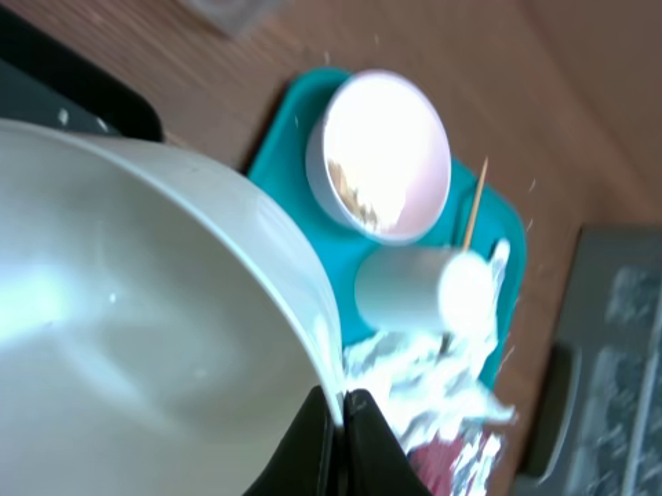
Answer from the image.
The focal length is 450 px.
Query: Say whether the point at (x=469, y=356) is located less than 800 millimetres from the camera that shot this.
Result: Yep
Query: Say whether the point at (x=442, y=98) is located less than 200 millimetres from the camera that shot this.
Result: Nope
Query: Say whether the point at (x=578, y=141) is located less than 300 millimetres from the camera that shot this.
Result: Nope
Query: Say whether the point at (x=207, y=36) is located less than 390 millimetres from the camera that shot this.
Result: Yep
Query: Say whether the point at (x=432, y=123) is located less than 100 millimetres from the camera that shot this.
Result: Nope
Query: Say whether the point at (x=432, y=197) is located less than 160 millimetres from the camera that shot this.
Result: Nope
